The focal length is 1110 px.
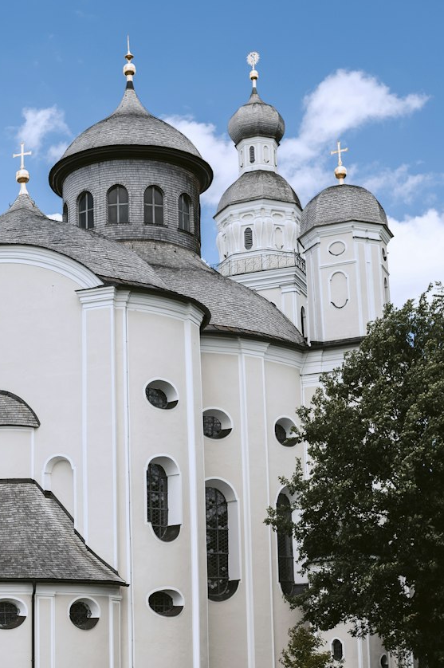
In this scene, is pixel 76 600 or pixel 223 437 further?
pixel 223 437

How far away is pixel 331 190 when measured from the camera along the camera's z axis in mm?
41363

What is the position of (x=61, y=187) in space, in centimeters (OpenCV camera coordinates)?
(-614, -560, 4242)

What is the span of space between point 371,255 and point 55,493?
16198 millimetres

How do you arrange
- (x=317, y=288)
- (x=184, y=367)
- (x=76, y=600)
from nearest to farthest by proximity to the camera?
(x=76, y=600)
(x=184, y=367)
(x=317, y=288)

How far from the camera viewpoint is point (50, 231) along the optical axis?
33.5m

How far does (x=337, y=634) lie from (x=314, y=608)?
8.23 meters

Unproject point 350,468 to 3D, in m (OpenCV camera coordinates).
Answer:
(3.18, 3.34, 27.64)

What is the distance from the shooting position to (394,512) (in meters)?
27.0

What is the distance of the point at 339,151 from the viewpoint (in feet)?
139

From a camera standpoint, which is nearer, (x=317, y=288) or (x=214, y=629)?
(x=214, y=629)

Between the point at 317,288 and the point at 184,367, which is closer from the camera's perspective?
the point at 184,367

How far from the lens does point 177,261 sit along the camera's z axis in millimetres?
39594

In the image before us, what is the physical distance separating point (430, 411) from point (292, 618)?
998cm

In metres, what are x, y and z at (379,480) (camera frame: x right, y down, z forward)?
(3.87, 3.62, 27.55)

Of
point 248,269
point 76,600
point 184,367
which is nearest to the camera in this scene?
point 76,600

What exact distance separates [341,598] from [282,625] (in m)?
7.63

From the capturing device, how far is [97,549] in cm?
2877

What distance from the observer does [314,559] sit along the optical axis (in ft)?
92.3

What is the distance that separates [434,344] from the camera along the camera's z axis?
2857cm

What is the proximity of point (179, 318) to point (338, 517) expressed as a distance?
25.8 ft

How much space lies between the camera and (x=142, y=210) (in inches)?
1578

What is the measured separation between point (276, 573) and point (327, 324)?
981 cm
